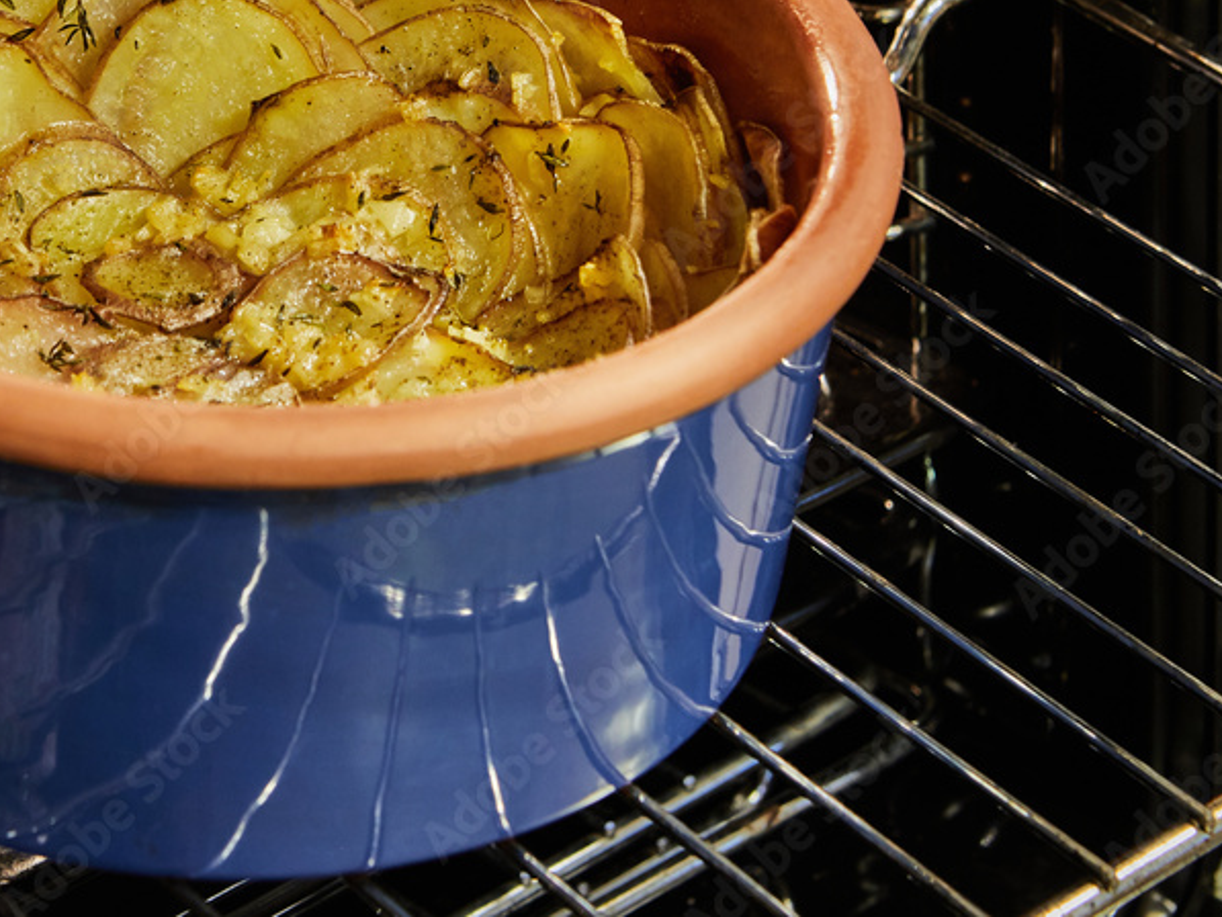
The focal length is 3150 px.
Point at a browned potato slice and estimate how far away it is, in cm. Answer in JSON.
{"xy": [195, 70], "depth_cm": 66.2}
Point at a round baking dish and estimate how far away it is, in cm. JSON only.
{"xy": [215, 527], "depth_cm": 53.1}
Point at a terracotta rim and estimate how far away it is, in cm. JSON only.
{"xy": [162, 422], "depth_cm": 52.3}
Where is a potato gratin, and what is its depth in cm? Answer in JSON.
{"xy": [215, 136], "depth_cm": 66.6}
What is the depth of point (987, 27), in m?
0.784
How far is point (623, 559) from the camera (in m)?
0.561
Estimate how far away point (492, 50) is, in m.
0.665
